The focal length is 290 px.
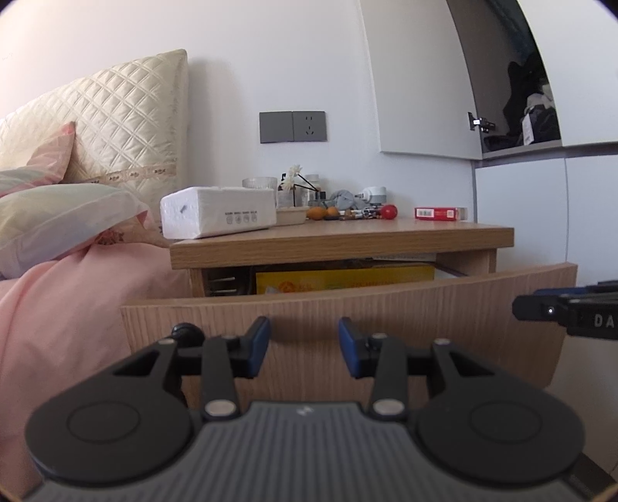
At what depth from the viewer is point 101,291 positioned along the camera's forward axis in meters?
0.256

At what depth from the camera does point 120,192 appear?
1.231 feet

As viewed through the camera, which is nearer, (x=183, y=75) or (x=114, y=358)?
(x=114, y=358)

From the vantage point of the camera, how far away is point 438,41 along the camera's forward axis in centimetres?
65.5

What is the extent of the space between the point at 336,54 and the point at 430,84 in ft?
0.962

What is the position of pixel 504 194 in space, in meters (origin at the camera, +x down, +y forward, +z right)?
(-0.173, 0.639, 0.547)

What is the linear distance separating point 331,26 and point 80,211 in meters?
0.810

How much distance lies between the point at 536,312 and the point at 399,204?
65.3 centimetres

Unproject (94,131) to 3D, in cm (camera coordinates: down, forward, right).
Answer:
(-29.9, 49.3, -50.6)

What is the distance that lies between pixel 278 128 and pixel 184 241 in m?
0.512

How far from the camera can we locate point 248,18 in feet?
2.006

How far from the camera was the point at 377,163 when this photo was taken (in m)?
0.734

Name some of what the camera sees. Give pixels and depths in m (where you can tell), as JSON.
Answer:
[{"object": "red box", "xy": [440, 213], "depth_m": 0.442}, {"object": "bedside table", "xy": [348, 239], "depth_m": 0.276}, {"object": "yellow box", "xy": [344, 280]}, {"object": "white tissue pack", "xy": [218, 212], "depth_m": 0.319}, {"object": "red ball", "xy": [388, 211], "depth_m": 0.519}]

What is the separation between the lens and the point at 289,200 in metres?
0.671

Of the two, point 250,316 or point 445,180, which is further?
point 445,180

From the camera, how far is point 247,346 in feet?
0.347

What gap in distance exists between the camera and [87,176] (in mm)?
499

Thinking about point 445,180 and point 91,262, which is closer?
point 91,262
